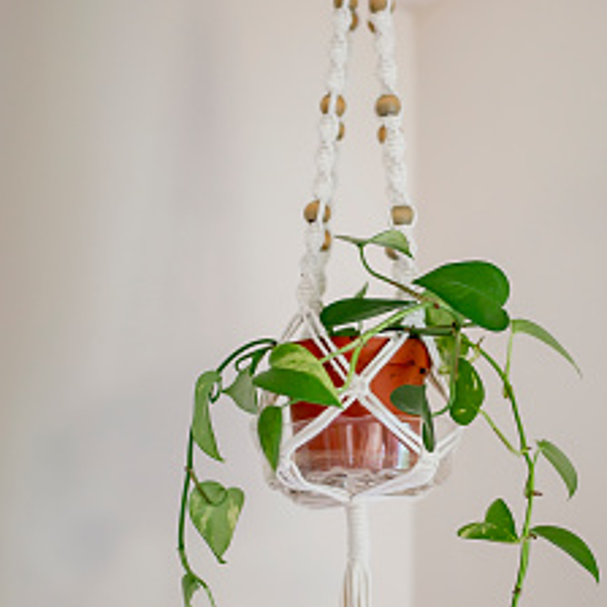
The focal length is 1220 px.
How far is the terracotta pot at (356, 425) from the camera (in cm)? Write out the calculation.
Edge pixels: (290, 420), (420, 421)
Real size: about 11.0 cm
Size in the image = sqrt((420 - 290)^2 + (421 - 420)^2) = 130 px
Depth = focal length * real size / size in the image = 1220 * 11.0 / 130 = 103.2 cm
